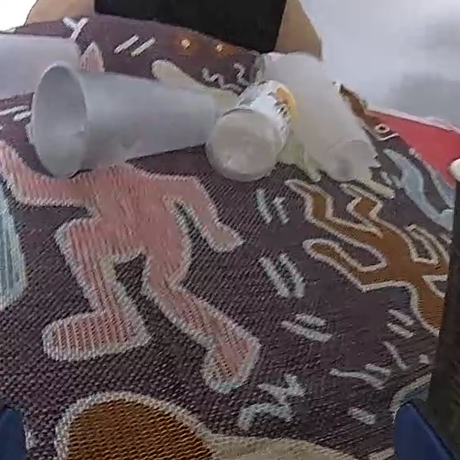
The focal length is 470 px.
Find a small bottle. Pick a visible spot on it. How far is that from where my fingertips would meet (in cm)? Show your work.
Where the fingertips would meet: at (206, 397), depth ≈ 13.1 cm
Small bottle: at (251, 134), depth ≈ 36.3 cm
Forward = object depth - fingertip depth = 36.3 - 13.1 = 23.2 cm
Right of the fingertips ≈ 3.6 cm
Down from the fingertips ≈ -15.0 cm
Total distance = sqrt(forward^2 + right^2 + down^2) = sqrt(23.2^2 + 3.6^2 + (-15.0)^2) = 27.9 cm
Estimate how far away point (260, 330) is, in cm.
27.4
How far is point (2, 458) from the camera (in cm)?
9.6
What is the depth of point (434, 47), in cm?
104.1
